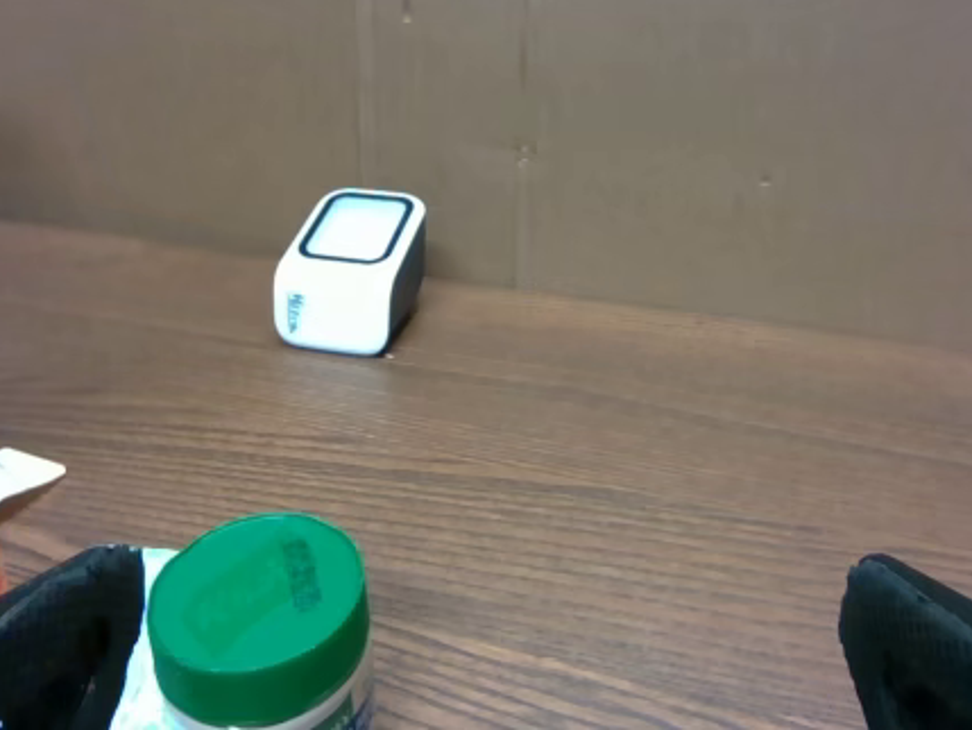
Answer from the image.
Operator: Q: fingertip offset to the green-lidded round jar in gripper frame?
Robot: Left 73 millimeters, then down 100 millimeters, then forward 95 millimeters.
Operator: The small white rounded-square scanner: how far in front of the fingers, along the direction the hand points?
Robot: 420 millimeters.
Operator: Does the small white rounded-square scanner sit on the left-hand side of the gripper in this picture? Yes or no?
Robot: Yes.
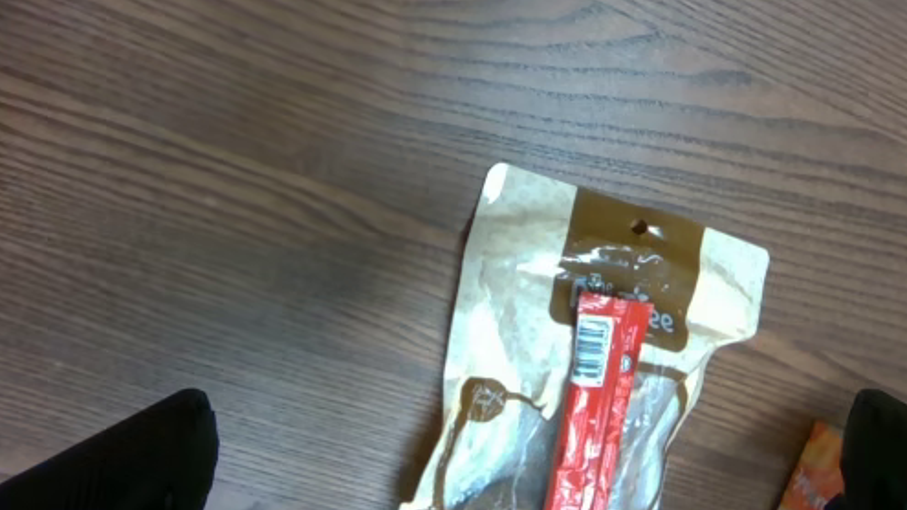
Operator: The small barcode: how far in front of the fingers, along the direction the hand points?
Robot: 141 millimeters.
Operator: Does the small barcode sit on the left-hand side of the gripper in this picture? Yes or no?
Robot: No.
